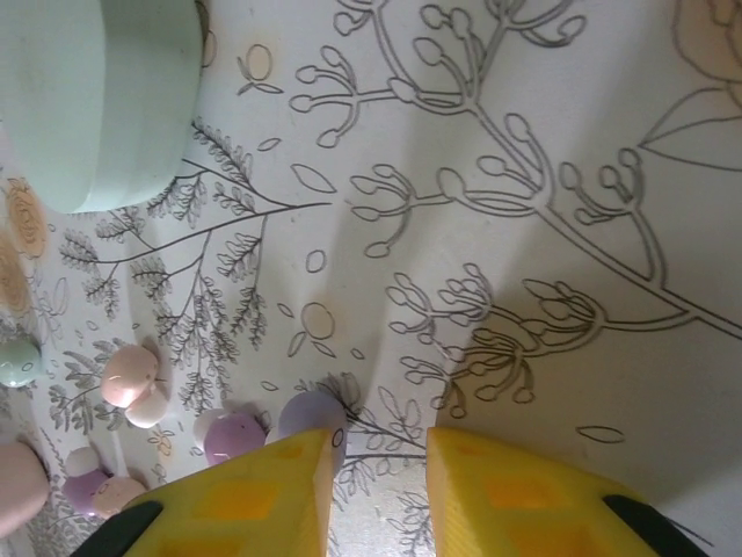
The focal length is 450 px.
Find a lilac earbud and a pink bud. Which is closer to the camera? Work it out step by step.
Lilac earbud: at (307, 416), depth ≈ 10.0 cm
Pink bud: at (128, 374), depth ≈ 13.3 cm
Depths: 10.0 < 13.3
Closer: lilac earbud
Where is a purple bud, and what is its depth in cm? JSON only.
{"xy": [232, 439], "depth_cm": 11.5}
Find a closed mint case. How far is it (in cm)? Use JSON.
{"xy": [99, 94], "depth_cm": 8.1}
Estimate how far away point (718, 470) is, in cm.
6.6
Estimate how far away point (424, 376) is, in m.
0.090
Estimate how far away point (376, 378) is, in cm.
9.7
